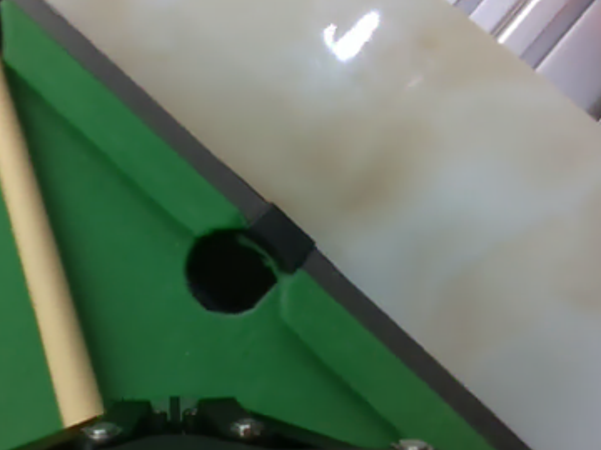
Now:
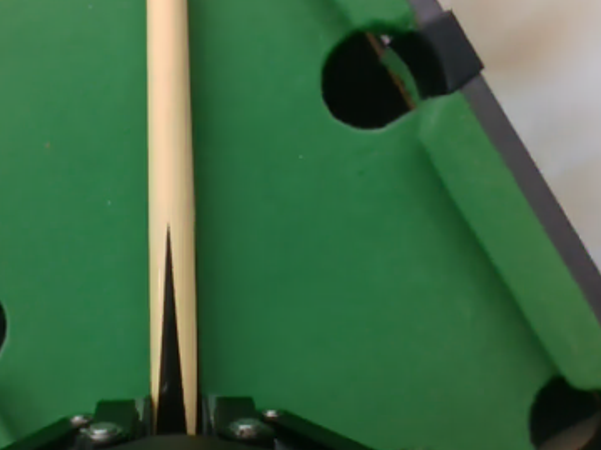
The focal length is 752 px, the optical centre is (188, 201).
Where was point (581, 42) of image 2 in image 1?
[425, 164]
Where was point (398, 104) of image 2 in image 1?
[263, 280]
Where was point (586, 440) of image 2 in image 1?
out of view
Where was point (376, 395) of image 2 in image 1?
out of view
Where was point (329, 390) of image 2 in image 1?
out of view
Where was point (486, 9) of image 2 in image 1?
[332, 158]
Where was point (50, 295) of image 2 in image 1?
out of view
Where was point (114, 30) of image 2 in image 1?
out of view
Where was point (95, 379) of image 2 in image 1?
out of view
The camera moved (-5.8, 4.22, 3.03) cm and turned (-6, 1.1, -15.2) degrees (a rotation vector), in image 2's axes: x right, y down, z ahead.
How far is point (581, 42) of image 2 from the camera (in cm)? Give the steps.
In image 1: (425, 164)
Lens distortion: small
With the camera's turn undone = (425, 164) rotated by (6, -1.1, 15.2) degrees = (423, 148)
Parallax in x = 423 - 581 = -158 px
Pixels from centre = 423 - 188 = 235 px
Depth = (focal length * move right - pixels from centre * move ahead) / parallax = (752 * (-5.8) - 235 * 3.03) / (-158) = (-4361.6 - 712.05) / (-158) = -5073.65 / (-158) = 32.1 cm
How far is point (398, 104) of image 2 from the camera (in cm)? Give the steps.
In image 1: (263, 280)
Lens distortion: small
With the camera's turn undone = (263, 280) rotated by (6, -1.1, 15.2) degrees = (235, 217)
Parallax in x = 235 - 398 = -163 px
Pixels from centre = 235 - 188 = 47 px
Depth = (focal length * move right - pixels from centre * move ahead) / parallax = (752 * (-5.8) - 47 * 3.03) / (-163) = (-4361.6 - 142.41) / (-163) = -4504.01 / (-163) = 27.6 cm
